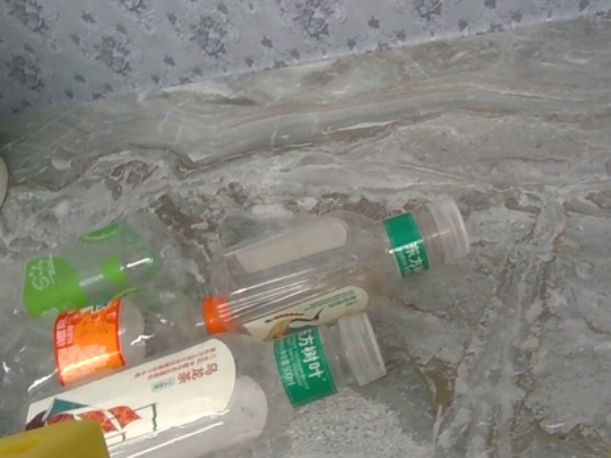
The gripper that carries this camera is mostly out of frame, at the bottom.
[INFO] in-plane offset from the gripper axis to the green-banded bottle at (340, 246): 1cm to the left / 7cm down.
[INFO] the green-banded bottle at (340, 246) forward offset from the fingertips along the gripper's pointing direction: 23cm.
